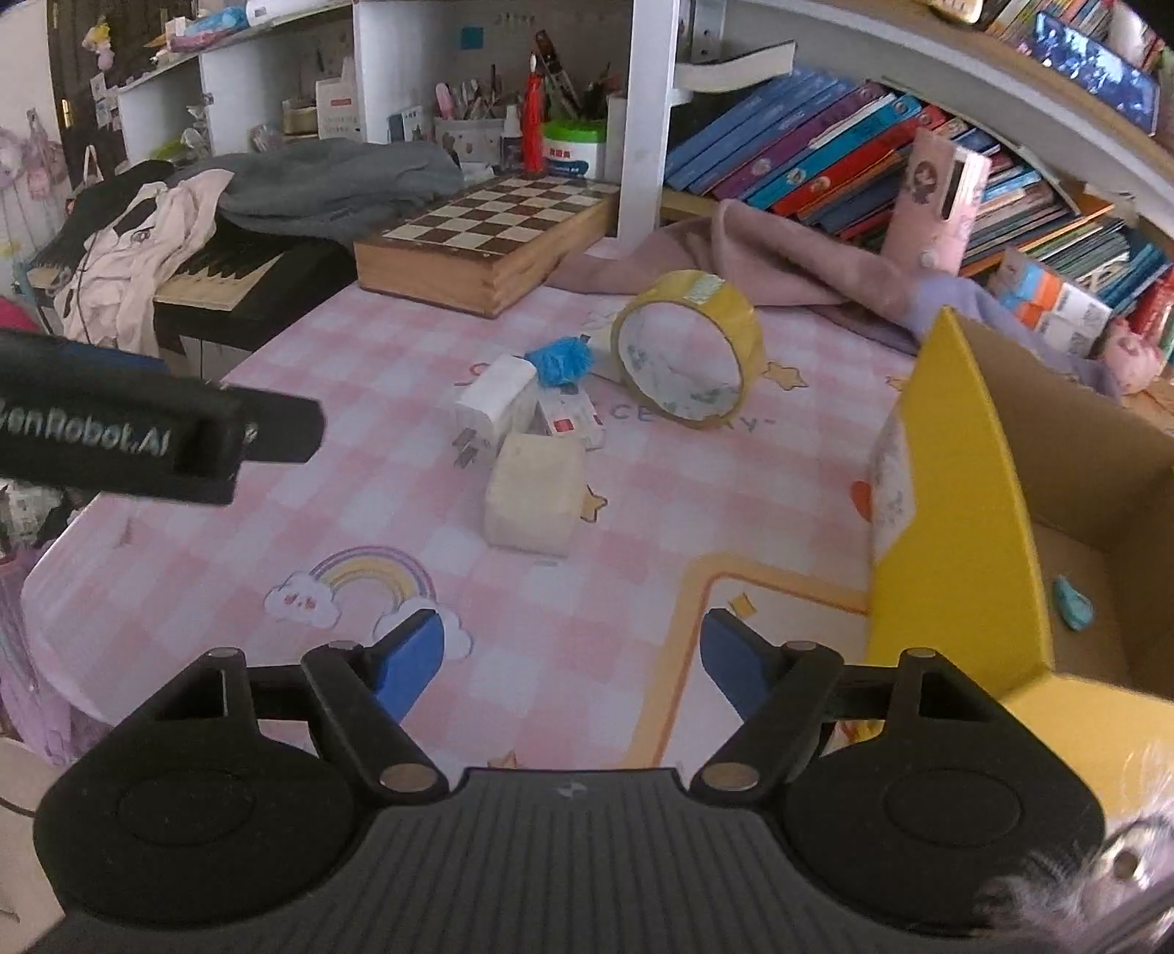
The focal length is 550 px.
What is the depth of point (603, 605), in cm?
24.8
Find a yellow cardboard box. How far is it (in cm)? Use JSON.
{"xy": [1012, 478], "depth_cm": 14.4}
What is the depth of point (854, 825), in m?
0.04
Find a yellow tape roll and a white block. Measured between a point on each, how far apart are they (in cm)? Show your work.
Yellow tape roll: at (666, 389), depth ≈ 35.0 cm
White block: at (536, 492), depth ≈ 25.7 cm
Difference across the image ≈ 10.3 cm
Depth difference = 35.0 − 25.7 = 9.3 cm
Distance = √(difference across the image² + depth difference²) = √(10.3² + 9.3²) = 13.9 cm
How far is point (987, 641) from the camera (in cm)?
13.1
